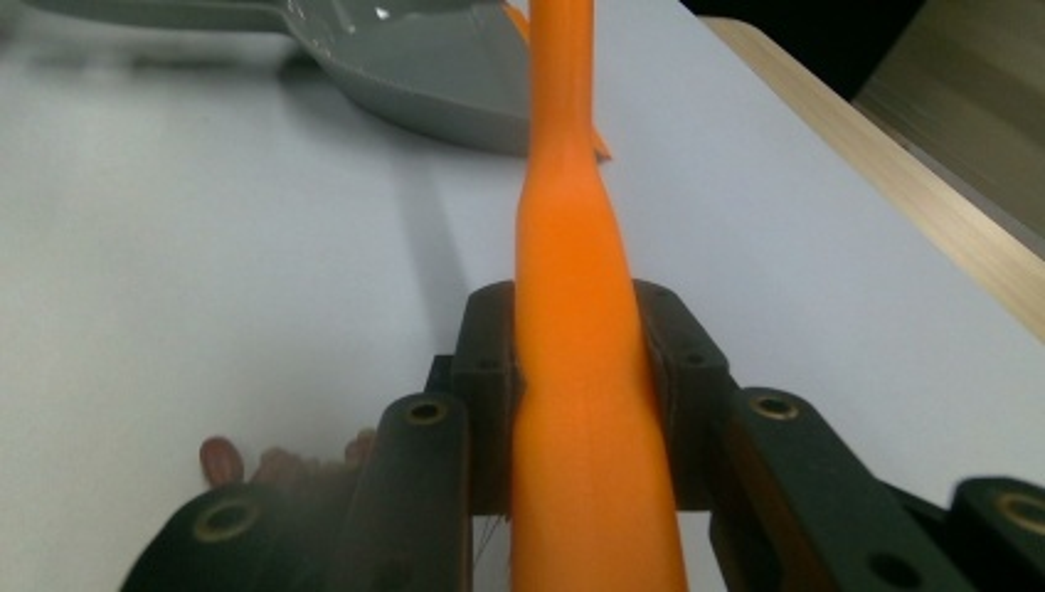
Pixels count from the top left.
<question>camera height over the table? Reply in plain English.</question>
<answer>The camera is at 5.6 in.</answer>
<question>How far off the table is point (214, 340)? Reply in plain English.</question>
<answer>It's 0.0 in up.</answer>
